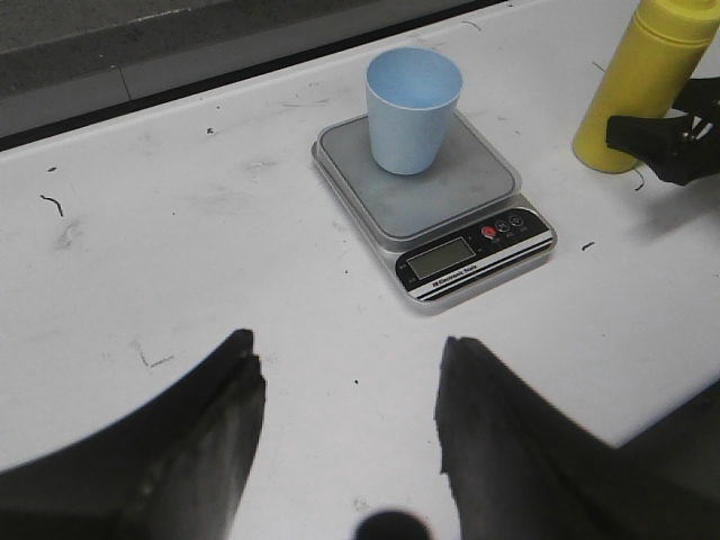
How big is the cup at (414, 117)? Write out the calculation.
True size: about 10.0 cm
Edges: (414, 47), (414, 173)
Size in the image = 173 - 47 = 126 px
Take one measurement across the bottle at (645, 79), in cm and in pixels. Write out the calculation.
True size: about 5.9 cm
Edges: (611, 62), (676, 94)
Size in the image = sqrt((676 - 611)^2 + (94 - 62)^2) = 72 px
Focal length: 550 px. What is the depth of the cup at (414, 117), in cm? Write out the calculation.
Depth = focal length * true size / size in the image = 550 * 10.0 / 126 = 43.7 cm
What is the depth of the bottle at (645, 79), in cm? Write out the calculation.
Depth = focal length * true size / size in the image = 550 * 5.9 / 72 = 45.1 cm
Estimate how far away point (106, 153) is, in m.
0.53
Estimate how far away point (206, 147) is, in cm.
54.0
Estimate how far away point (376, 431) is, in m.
0.38
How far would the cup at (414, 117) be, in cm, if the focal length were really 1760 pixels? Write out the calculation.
Depth = focal length * true size / size in the image = 1760 * 10.0 / 126 = 139.7 cm
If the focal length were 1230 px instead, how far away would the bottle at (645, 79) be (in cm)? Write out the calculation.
Depth = focal length * true size / size in the image = 1230 * 5.9 / 72 = 100.8 cm
